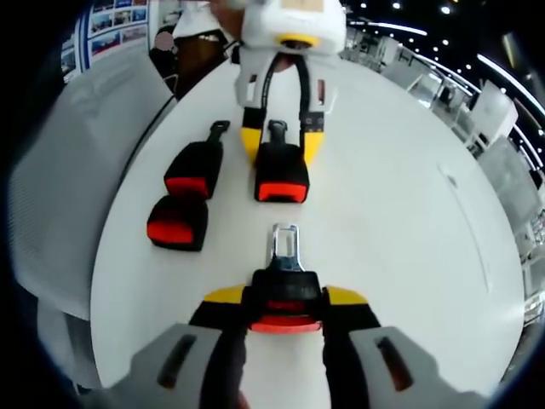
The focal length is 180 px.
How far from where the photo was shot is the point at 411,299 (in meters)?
0.13

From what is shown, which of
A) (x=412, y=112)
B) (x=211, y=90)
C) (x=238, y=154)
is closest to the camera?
(x=238, y=154)

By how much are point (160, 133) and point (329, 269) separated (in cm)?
31.5

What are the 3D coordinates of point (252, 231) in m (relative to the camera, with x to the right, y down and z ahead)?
(-0.023, 0.020, 0.160)

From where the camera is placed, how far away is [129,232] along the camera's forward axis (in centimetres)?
14.1

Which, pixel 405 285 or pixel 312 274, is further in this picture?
pixel 405 285

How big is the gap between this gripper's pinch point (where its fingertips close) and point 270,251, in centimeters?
3.7

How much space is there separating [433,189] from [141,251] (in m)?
0.42

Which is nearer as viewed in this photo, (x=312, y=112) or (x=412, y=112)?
(x=312, y=112)

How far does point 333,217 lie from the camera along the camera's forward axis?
17.7cm

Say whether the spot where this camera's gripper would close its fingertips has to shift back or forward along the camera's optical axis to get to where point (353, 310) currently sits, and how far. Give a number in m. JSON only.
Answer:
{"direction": "back", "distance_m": 0.053}

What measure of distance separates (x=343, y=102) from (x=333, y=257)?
38.9 centimetres

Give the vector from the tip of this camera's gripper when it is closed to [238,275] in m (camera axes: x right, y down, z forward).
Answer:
(-0.036, -0.008, 0.011)

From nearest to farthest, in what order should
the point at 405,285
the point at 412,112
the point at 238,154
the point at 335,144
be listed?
the point at 405,285, the point at 238,154, the point at 335,144, the point at 412,112

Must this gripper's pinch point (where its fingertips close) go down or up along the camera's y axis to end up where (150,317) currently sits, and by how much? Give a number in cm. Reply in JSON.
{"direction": "down", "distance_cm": 3.1}

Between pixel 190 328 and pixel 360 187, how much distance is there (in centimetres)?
21.6

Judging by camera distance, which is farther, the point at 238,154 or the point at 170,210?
the point at 238,154

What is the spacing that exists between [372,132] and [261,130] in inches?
9.72

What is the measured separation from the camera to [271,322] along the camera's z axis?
9.7cm

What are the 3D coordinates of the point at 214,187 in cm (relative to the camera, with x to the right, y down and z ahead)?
(-6.4, -2.1, 17.0)

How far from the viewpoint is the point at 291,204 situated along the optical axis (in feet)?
0.59

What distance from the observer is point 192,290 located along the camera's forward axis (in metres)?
0.12

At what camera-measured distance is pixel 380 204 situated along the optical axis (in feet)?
0.64

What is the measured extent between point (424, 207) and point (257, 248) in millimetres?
243

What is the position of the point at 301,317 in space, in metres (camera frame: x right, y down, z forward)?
(0.014, 0.069, 0.099)

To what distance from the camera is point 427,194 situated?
0.720 feet

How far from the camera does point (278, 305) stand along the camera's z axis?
0.322 ft
